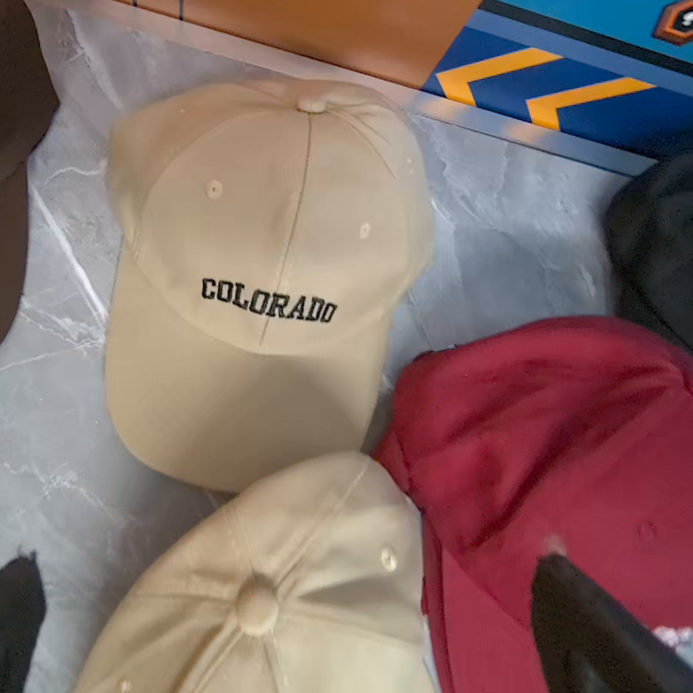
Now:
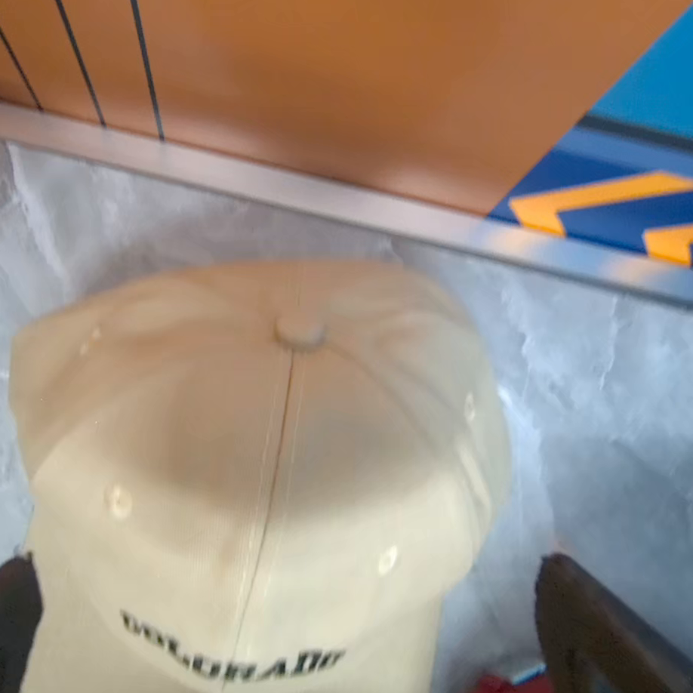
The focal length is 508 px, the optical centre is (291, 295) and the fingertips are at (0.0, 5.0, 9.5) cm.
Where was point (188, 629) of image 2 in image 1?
[252, 271]
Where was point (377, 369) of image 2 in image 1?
[358, 127]
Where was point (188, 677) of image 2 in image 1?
[241, 334]
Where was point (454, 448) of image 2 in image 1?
[404, 178]
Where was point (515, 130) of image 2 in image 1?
[438, 11]
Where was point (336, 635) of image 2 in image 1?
[334, 287]
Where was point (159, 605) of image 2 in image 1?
[234, 260]
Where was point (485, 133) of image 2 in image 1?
[418, 14]
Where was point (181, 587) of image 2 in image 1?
[249, 243]
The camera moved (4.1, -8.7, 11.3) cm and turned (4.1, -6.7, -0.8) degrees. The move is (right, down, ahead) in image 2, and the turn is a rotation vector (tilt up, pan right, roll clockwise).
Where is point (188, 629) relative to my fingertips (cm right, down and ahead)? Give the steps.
Match in image 1: (252, 271)
Lens distortion: small
Corrected for the turn = (252, 271) rotated by (-4.1, 6.7, 0.8) degrees = (312, 307)
Shift in y = 307 − 629 = -322 px
Pixels from centre = 307 − 295 = 12 px
Depth = (focal length × move down − pixels from centre × move ahead) ÷ shift = (508 × (-8.7) − 12 × 11.3) ÷ (-322) = (-4419.6 − 135.6) ÷ (-322) = -4555.2 ÷ (-322) = 14.1 cm
Right of the camera ≈ -2.9 cm
Down from the camera ≈ 8.6 cm
From the fingertips = (right, down, depth) − fingertips = (-2.9, 8.6, 14.1) − (0.0, 5.0, 9.5) = (-2.9, 3.6, 4.6) cm
Between the fingers? no
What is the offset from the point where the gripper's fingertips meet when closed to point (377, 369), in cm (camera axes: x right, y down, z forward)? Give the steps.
Match in image 1: (358, 127)
Lens distortion: small, but non-square pixels can throw off triangulation
Depth ≈ 16.0 cm
Right of the camera = (x − centre x) × depth ÷ focal length = (377 − 291) × 16.0 ÷ 508 = 2.7 cm
Down from the camera = (y − centre y) × depth ÷ focal length = (369 − 295) × 16.0 ÷ 508 = 2.3 cm
From the fingertips = (right, down, depth) − fingertips = (2.7, 2.3, 16.0) − (0.0, 5.0, 9.5) = (2.7, -2.7, 6.5) cm
Between the fingers? no
